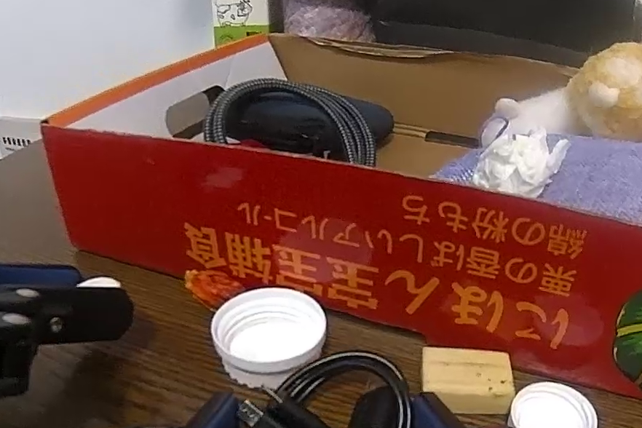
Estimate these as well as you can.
(1) Work out the camera-relative left/right, up/down and forward/back move that takes the box at column 398, row 260 to the spot where the large white lid at column 268, row 330 is. In cm, please.
Solution: 4.6 cm left, 2.5 cm down and 1.1 cm forward.
(2) Which way along the image's horizontal axis does the large white lid need to go to meet the beige block at column 467, row 371? Reply with left or right.
Solution: Right.
(3) Can you confirm whether the large white lid is wider than 9 cm? Reply YES or NO.
Solution: NO.
(4) In image coordinates, must the beige block at column 467, row 371 move up or down to reach the box at column 398, row 260?
Solution: Up.
